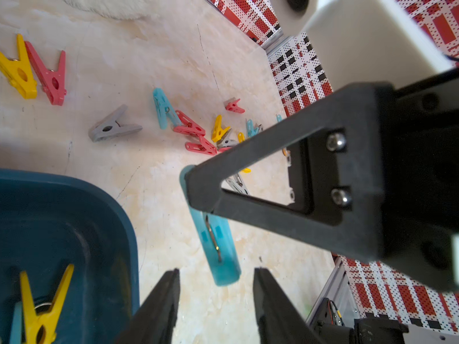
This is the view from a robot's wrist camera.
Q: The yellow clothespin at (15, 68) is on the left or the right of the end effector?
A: left
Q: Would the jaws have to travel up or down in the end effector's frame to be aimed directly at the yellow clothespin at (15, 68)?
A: up
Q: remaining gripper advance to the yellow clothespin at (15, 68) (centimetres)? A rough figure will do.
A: about 12 cm
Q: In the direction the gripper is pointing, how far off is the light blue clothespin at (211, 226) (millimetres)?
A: about 10 mm
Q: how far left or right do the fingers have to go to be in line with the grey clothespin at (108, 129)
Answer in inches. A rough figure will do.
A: 4 in to the left
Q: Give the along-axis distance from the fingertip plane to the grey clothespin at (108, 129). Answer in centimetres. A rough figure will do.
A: about 14 cm
